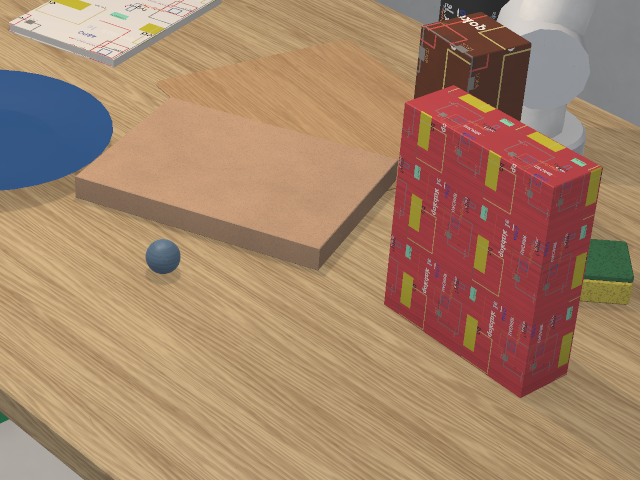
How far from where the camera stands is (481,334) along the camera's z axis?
1467 millimetres

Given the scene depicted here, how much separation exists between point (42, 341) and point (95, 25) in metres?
0.602

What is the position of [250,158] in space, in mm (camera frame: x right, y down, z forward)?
(-68, -80, 1716)

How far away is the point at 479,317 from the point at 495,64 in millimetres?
255

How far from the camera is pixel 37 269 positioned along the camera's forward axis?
5.154 feet

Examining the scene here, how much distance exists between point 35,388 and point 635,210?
2.112ft

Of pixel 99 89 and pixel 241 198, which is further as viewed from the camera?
pixel 99 89

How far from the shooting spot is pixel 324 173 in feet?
5.579

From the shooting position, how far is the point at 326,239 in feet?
5.243

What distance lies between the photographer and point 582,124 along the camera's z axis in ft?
5.927

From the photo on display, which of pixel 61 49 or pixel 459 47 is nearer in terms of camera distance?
pixel 459 47

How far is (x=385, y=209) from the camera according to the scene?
1.701m

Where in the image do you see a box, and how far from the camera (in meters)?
[490, 237], 1.421 meters

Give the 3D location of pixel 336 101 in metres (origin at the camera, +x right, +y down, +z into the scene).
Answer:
(0.018, -0.149, 1.884)

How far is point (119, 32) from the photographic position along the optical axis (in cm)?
197.1

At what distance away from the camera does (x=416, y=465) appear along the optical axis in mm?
1372

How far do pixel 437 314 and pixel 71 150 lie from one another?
448 millimetres

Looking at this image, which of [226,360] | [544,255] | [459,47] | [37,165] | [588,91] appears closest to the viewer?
[544,255]
